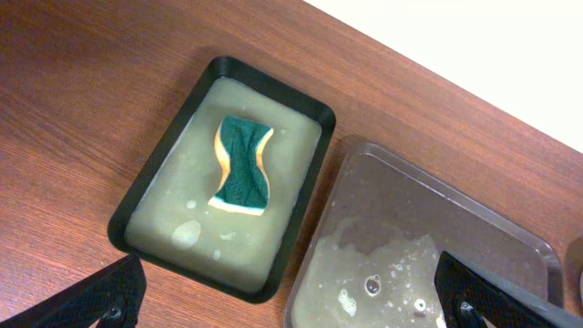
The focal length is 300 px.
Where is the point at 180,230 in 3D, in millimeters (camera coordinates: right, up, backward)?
(-129, -76, -341)

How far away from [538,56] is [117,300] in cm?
64.1

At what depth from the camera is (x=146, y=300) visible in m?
0.31

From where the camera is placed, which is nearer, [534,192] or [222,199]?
[222,199]

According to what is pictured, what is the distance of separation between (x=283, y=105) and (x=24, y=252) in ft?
1.13

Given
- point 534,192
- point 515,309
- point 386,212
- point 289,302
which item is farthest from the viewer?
point 534,192

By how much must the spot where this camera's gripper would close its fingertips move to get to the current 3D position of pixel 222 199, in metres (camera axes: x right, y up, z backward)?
(-0.079, -0.006, -0.247)

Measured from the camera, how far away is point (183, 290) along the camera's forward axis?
32.7 cm

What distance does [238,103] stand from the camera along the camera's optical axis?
0.42 metres

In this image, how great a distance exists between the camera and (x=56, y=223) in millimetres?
311

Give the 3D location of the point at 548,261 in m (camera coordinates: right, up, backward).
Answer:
(0.427, -0.160, -0.487)

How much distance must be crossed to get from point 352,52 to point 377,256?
0.35 metres

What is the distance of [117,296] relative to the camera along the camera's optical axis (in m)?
0.08

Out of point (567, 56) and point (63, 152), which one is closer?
point (63, 152)

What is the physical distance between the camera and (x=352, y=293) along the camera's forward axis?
0.38 m

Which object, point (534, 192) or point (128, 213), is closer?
point (128, 213)

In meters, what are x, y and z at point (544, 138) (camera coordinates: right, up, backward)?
(0.520, 0.053, -0.603)

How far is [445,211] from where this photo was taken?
0.46 m

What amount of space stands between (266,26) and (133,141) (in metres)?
0.28

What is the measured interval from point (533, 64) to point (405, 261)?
0.40 meters

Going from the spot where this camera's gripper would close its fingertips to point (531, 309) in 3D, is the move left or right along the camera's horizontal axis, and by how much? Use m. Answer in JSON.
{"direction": "right", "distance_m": 0.050}

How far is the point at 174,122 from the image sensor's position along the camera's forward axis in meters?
0.35

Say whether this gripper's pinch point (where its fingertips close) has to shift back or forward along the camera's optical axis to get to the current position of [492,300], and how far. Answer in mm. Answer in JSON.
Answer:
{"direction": "back", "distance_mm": 25}

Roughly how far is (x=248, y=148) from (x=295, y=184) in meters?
0.08

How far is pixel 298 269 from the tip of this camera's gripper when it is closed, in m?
0.29

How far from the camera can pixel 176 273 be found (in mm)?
329

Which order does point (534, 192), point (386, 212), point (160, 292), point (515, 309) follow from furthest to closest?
point (534, 192), point (386, 212), point (160, 292), point (515, 309)
